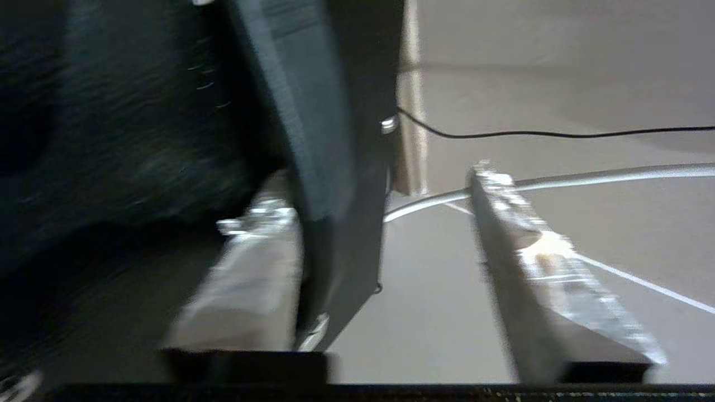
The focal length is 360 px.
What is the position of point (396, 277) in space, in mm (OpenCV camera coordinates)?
(46, 93, 446)

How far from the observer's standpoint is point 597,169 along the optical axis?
300mm

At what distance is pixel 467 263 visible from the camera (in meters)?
0.429

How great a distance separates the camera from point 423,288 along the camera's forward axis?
0.431 m

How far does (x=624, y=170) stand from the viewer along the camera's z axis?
11.20 inches

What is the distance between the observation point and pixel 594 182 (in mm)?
312

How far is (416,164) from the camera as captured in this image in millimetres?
457

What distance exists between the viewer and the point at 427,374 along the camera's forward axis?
0.388 m

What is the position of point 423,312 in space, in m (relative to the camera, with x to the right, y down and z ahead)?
(0.074, 0.129, 0.423)

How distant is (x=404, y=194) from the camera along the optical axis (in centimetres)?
50.5

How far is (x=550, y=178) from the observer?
1.118 ft
